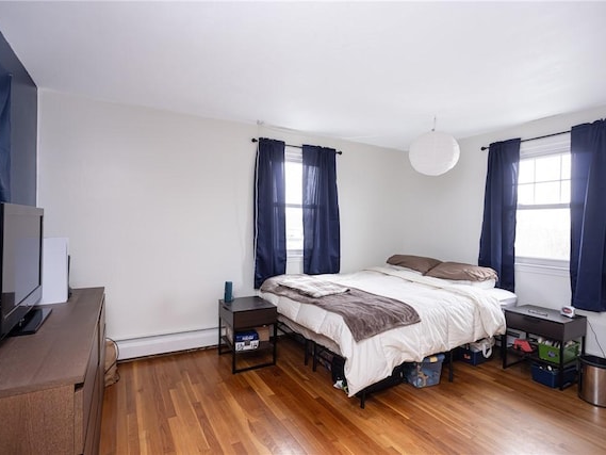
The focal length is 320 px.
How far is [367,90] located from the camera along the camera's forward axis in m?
2.67

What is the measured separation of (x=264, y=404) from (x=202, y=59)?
2.52m

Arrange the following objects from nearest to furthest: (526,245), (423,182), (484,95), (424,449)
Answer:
(424,449), (484,95), (526,245), (423,182)

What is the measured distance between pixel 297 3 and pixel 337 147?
8.74 ft

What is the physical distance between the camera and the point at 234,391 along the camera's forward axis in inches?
99.4

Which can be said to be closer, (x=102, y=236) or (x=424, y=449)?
(x=424, y=449)

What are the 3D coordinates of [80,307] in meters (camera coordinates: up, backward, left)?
(-0.52, -2.05, 1.45)

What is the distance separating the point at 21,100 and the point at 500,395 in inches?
168

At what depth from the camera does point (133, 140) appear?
305 centimetres

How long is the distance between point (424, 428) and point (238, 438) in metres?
1.22

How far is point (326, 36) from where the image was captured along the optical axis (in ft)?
6.28

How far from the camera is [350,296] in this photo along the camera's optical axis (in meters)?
2.84

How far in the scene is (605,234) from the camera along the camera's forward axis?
284 centimetres

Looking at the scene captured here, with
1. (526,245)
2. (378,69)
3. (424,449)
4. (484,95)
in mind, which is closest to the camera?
(424,449)

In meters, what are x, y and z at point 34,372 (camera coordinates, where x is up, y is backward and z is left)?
(-0.52, -1.12, 0.96)

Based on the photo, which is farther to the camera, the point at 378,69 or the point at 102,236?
the point at 102,236

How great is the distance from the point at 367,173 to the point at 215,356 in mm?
3075

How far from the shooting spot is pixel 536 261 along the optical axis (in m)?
3.39

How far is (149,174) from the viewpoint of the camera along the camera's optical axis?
3.12 metres

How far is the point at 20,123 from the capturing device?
2241 mm

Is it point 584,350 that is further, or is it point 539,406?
point 584,350

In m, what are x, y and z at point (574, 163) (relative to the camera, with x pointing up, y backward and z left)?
(0.61, -3.07, -2.60)

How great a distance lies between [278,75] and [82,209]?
2116mm
